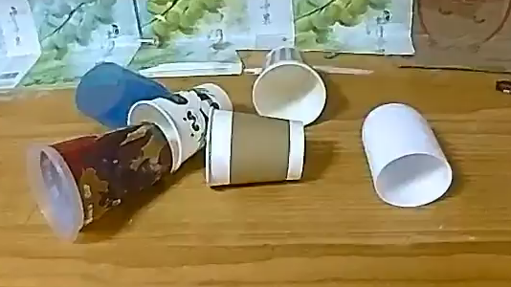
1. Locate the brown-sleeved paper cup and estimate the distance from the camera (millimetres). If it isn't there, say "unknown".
[255, 149], 493 millimetres
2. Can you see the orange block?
Nope.
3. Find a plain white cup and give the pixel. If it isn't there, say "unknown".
[406, 157]
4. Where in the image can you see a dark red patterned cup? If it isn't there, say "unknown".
[104, 171]
